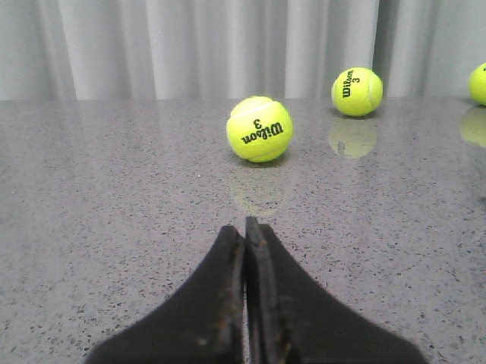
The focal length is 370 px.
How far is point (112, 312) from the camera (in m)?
0.202
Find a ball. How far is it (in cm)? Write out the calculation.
Position in the image: (357, 92)
Opposite edges: (331, 92), (382, 92)
Size in pixels = 382 − 331 = 51 px
Physical size ≈ 6.6 cm
Depth = focal length × physical size / size in pixels = 370 × 6.6 / 51 = 47.9 cm
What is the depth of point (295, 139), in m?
0.453
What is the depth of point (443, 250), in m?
0.246
